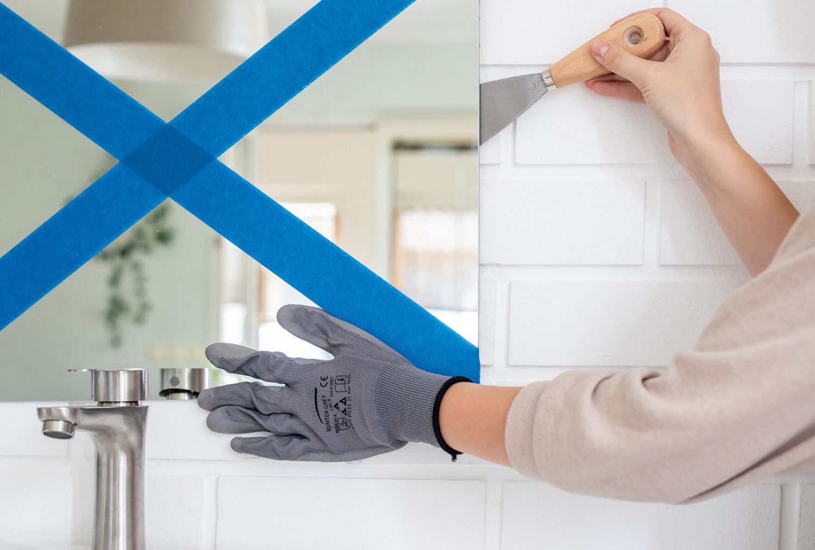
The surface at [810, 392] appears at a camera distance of 63 centimeters.
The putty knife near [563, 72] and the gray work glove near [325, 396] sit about 34 centimeters from each other.
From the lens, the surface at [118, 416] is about 78 centimeters away.
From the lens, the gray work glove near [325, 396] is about 81 centimeters away.
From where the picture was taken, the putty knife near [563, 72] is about 83 centimeters away.
